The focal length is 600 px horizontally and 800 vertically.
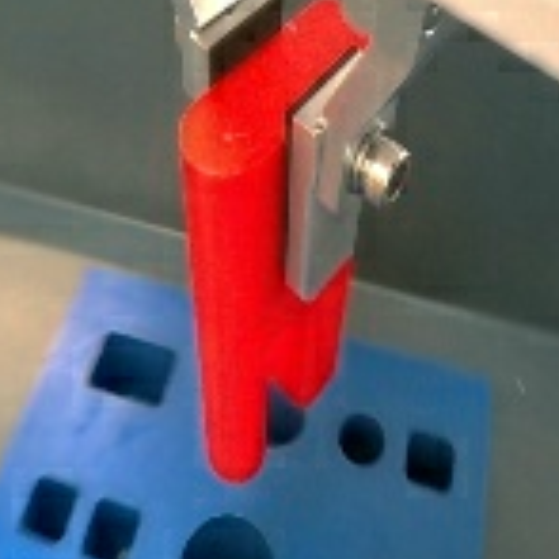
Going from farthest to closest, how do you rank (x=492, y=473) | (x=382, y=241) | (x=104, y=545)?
(x=382, y=241)
(x=492, y=473)
(x=104, y=545)

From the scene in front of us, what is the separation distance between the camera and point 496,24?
0.240ft

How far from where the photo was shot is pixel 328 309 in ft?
0.57

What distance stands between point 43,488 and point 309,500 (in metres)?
0.13

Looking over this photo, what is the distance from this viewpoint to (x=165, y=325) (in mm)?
321

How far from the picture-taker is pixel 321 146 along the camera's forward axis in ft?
0.39

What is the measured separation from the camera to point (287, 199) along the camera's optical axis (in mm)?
132

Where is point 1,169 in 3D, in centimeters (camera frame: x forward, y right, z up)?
(44.1, -21.0, 6.3)

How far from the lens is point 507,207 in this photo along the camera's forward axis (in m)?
0.35

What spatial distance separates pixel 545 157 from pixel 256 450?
0.23 meters

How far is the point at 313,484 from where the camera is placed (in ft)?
0.91

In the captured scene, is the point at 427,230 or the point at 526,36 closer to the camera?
the point at 526,36

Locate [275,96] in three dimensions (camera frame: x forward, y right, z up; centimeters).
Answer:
(13.0, -0.1, 2.9)

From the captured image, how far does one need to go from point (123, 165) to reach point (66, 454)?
0.584ft

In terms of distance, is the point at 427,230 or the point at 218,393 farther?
the point at 427,230

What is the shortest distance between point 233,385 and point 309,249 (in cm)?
4.1

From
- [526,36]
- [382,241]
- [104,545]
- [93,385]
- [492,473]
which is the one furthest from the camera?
[382,241]

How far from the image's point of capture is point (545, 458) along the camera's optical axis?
34.0cm

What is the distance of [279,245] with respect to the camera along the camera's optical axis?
138 mm

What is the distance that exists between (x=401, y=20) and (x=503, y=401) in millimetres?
295

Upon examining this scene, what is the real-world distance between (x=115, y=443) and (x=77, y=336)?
5.6 cm

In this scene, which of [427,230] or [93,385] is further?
[427,230]

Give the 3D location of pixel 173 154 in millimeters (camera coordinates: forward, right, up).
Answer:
(396, -71, 62)
